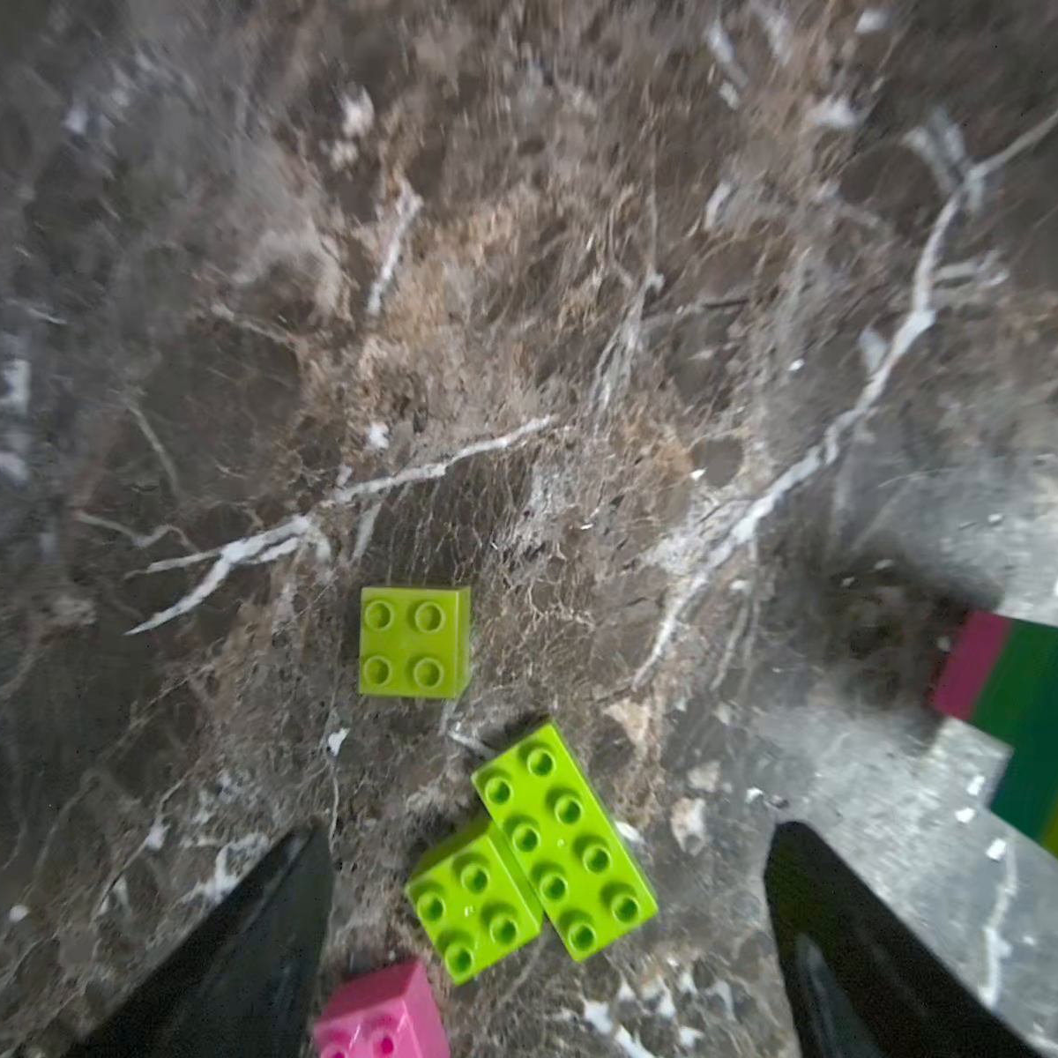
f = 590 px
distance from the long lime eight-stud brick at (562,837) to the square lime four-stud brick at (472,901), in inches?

About 1.3 inches.

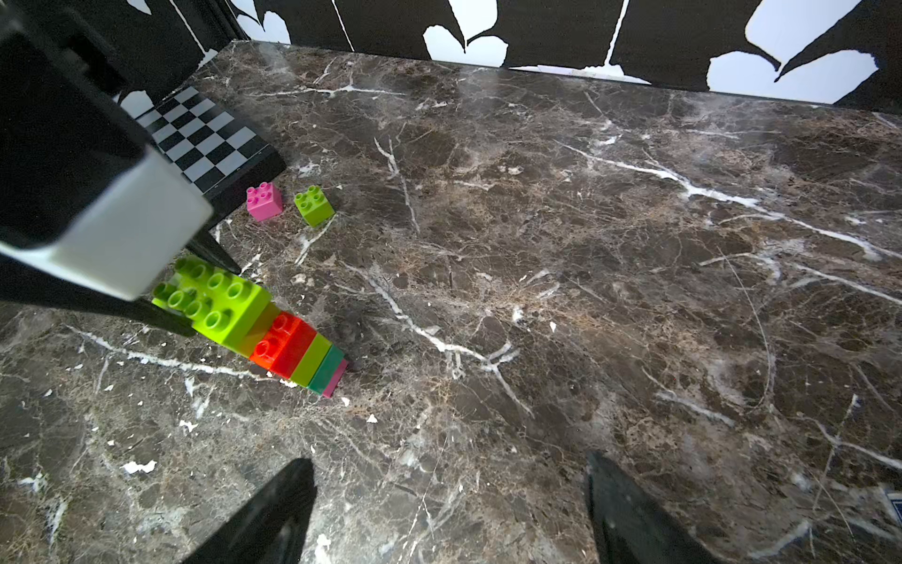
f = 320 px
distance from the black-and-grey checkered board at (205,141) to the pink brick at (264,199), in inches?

About 6.3 inches.

